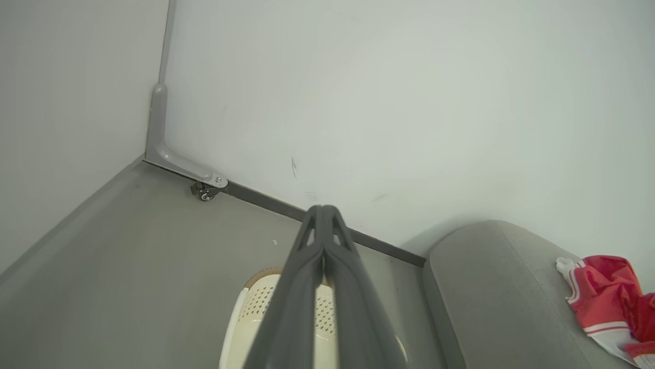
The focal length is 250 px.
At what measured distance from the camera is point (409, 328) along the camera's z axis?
0.677 m

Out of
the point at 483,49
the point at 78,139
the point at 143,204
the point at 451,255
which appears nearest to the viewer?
the point at 78,139

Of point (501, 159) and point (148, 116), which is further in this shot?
point (501, 159)

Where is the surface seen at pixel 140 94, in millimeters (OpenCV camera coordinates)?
(-360, -164, 469)

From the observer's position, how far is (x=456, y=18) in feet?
1.528

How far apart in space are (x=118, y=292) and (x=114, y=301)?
1.6 centimetres

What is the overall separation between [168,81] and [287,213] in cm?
45.4

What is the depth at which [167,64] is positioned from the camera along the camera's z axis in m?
0.518

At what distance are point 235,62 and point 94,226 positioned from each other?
0.442 meters

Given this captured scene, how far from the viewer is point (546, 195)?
0.688 meters

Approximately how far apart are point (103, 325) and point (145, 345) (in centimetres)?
7.6

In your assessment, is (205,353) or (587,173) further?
(587,173)

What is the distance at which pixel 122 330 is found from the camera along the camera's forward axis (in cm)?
39.7

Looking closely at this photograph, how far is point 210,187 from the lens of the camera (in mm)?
653

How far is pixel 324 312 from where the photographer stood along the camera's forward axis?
1.646 ft

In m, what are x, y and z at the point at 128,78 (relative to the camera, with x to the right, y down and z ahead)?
(-0.343, -0.174, 0.416)

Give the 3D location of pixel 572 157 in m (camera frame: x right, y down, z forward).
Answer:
(0.619, -0.056, 0.615)

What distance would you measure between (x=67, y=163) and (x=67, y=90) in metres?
0.117

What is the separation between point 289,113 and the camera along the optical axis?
58.7 cm

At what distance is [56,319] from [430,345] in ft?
2.606

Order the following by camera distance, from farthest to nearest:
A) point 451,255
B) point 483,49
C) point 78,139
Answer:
1. point 451,255
2. point 483,49
3. point 78,139

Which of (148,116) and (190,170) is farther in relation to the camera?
(190,170)

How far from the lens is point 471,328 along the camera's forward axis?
565 millimetres
